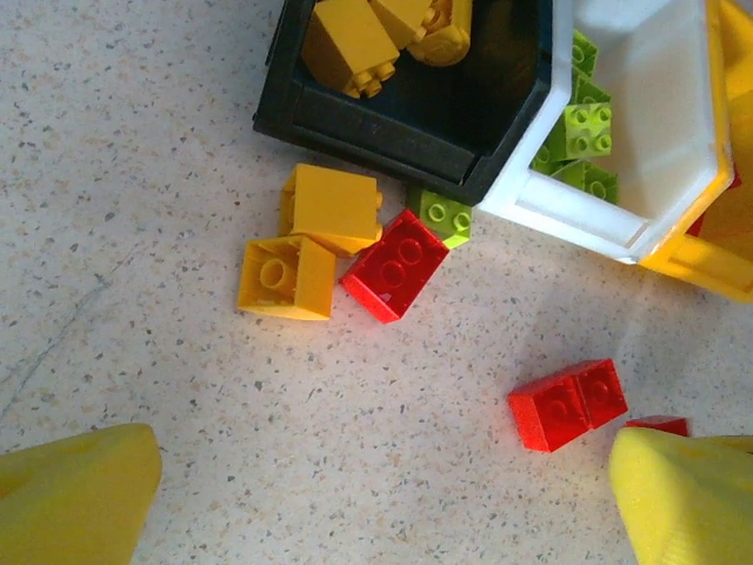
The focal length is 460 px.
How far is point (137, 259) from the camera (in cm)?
19.5
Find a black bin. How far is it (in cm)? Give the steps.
Location: (388, 124)
Edge pixels: (259, 102), (541, 102)
Span in pixels = 541 − 259 = 282 px
Real span ≈ 12.7 cm
Distance from the camera = focal length × real span / span in pixels = 460 × 12.7 / 282 = 20.7 cm
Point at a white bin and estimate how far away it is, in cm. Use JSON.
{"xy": [588, 225], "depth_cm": 26.0}
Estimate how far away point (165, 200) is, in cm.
20.5
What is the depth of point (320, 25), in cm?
21.9
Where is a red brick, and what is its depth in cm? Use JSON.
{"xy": [397, 265], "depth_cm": 22.2}
